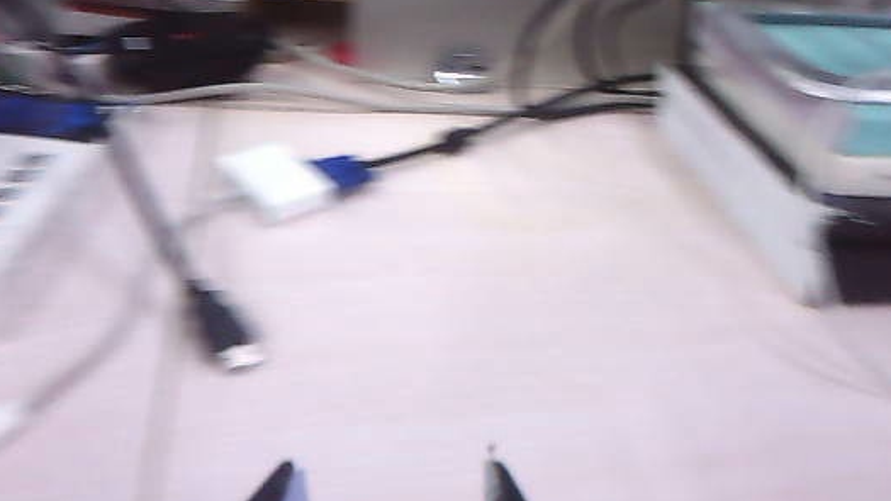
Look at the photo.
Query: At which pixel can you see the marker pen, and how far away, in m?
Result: This image doesn't seem to have a marker pen in it.
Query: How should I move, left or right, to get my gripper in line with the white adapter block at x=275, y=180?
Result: left
